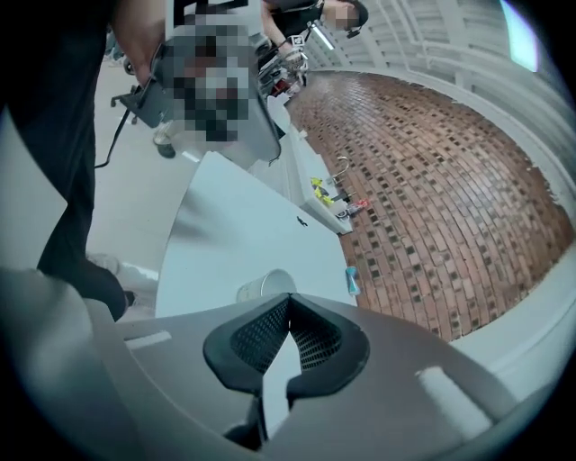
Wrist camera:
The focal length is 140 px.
Which is nearest the camera out of point [222, 193] and point [178, 169]?
Answer: point [222, 193]
Of point [377, 122] and point [299, 129], is the latter farther from the camera? Answer yes or no.
Answer: yes
Please report the distance between the lens and point [363, 140]. In m, please.
Answer: 1.112 m
nearer the camera? point [230, 335] or point [332, 182]
Answer: point [230, 335]
What's the length of the vector from point [363, 140] to point [332, 182] (m)?
Answer: 0.587 m
